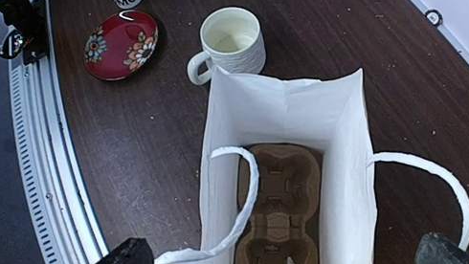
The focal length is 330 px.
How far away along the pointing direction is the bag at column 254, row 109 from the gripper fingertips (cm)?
20.0 centimeters
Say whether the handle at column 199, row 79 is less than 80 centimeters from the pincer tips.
yes
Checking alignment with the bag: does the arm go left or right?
left
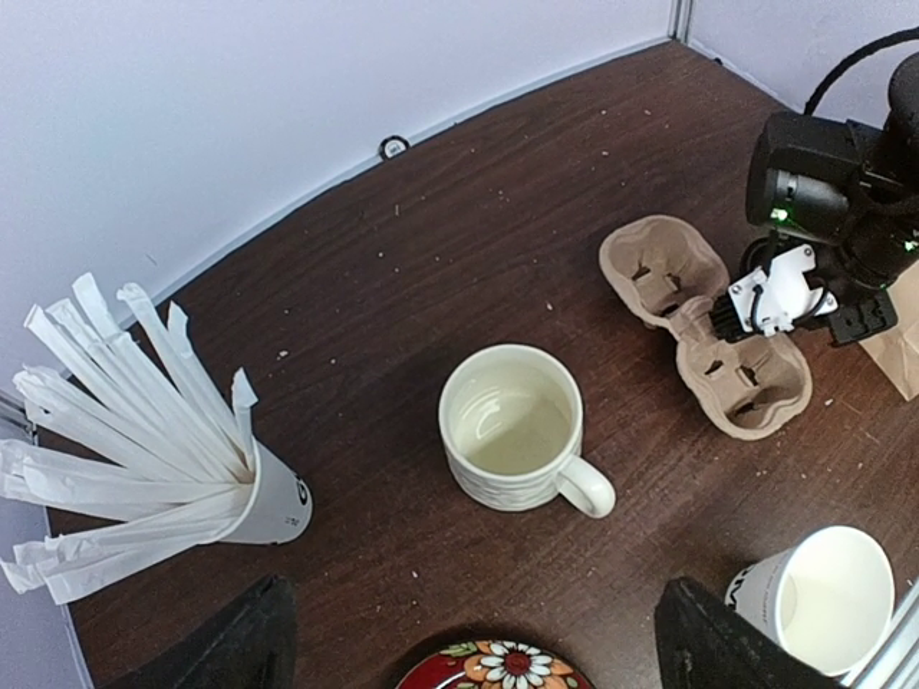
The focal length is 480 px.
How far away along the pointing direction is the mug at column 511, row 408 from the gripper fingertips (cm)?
24.8 centimeters
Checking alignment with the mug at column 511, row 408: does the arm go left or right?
right
